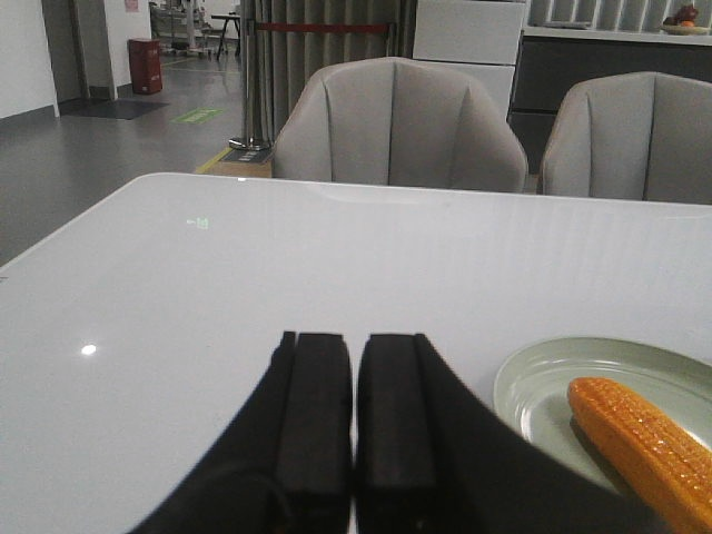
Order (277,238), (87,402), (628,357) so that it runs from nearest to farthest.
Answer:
1. (87,402)
2. (628,357)
3. (277,238)

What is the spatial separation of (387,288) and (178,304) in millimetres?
203

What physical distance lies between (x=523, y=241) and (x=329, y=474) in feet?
2.123

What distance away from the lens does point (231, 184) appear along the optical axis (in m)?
0.845

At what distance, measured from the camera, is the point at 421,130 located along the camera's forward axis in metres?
1.116

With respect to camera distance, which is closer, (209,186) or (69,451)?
(69,451)

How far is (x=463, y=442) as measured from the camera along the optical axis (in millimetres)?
77

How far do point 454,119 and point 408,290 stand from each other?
2.078ft

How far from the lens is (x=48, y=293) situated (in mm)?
513

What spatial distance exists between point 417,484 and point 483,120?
3.461 feet

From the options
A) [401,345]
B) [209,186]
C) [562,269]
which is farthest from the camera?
[209,186]

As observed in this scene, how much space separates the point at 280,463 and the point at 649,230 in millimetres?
776

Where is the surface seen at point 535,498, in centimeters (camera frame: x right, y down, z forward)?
(2.1, 3.0, 6.5)

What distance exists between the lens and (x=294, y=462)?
3.02 inches

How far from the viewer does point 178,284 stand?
1.777ft

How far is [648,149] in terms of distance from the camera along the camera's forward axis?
112.8 cm

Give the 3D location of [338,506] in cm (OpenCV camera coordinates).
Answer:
(-0.2, 3.5, 7.4)

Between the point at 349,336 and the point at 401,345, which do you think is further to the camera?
the point at 349,336

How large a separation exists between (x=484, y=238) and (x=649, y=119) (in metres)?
0.664

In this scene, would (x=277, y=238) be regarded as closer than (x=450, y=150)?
Yes

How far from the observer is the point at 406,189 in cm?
86.1

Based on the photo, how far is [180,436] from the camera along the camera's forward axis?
355mm

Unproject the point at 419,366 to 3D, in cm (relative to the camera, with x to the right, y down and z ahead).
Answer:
(1.2, 2.3, 10.1)
